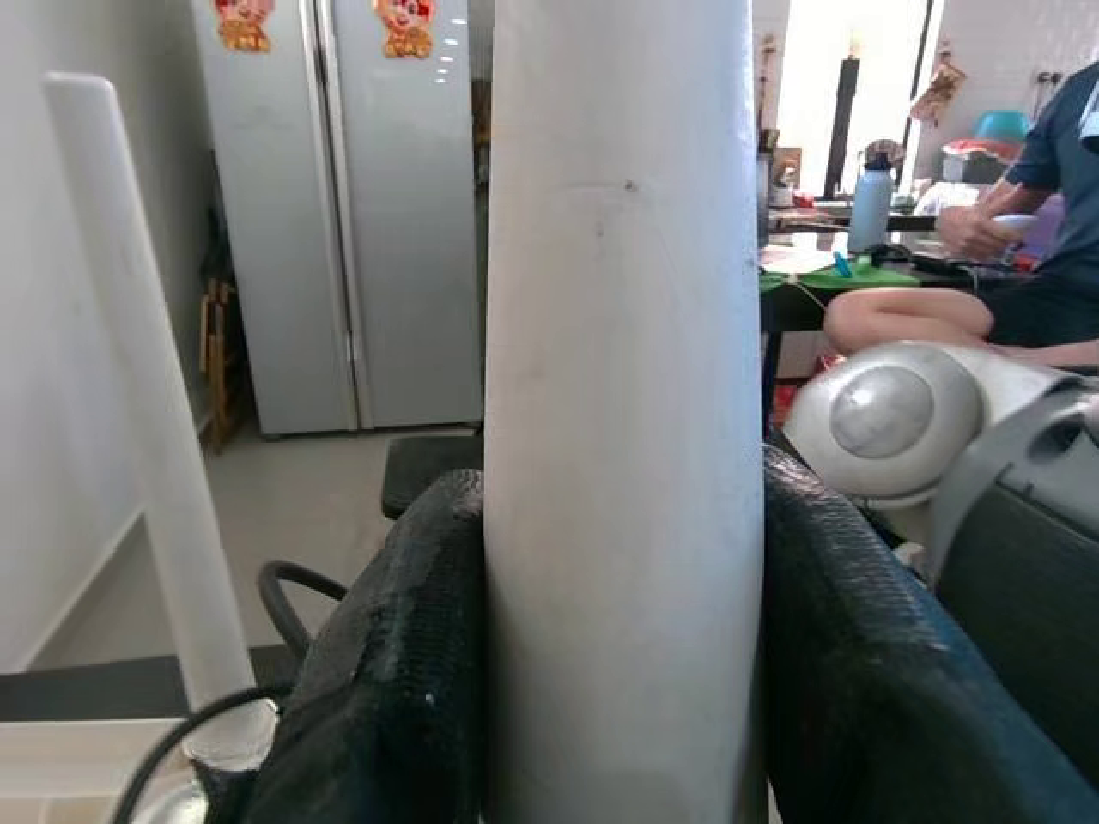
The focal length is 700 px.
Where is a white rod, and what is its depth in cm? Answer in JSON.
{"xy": [624, 472], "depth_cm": 6.6}
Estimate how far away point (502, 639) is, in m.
0.072
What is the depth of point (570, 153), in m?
0.067
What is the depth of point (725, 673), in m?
0.068
